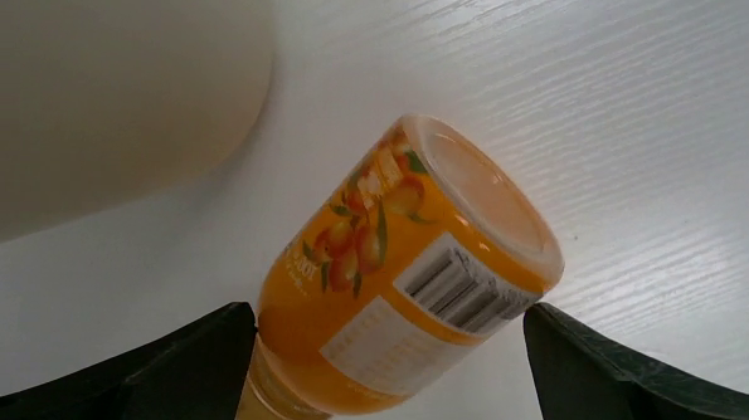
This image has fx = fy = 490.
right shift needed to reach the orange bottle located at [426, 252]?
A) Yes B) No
A
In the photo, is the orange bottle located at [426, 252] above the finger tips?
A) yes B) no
A
